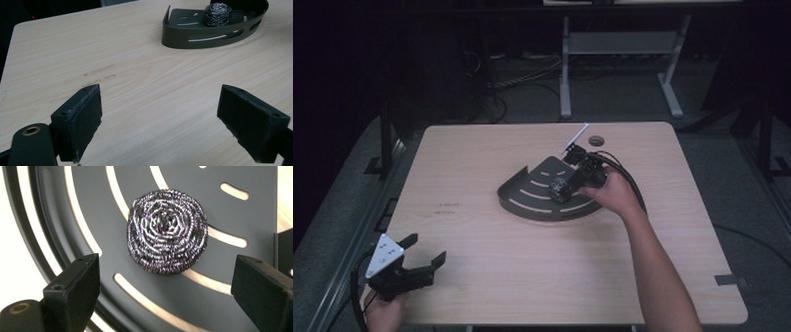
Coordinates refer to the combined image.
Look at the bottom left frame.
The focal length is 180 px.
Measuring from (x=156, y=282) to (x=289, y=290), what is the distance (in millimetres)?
101

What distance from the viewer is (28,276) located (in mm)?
168

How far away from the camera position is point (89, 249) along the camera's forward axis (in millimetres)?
163

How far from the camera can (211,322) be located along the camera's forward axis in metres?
0.146

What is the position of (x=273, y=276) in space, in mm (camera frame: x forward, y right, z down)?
(72, 50, 11)

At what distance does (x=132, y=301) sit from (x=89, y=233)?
71mm

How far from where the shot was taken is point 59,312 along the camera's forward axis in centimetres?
6.5

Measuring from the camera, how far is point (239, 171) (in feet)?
0.515

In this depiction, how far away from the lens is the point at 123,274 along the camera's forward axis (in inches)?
6.20

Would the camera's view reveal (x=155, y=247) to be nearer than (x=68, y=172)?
Yes

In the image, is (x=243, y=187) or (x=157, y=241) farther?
(x=243, y=187)

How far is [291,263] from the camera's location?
127mm

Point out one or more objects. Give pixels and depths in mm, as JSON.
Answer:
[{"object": "dark quarter-round tray", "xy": [240, 166], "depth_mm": 157}, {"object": "steel wool scrubber", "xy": [168, 231], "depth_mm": 119}]

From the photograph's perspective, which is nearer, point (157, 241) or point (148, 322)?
point (157, 241)

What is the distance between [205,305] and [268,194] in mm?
106

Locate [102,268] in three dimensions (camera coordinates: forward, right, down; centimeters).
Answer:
(16.0, -3.9, 1.7)

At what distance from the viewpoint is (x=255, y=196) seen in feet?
0.503

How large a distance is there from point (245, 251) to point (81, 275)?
131mm
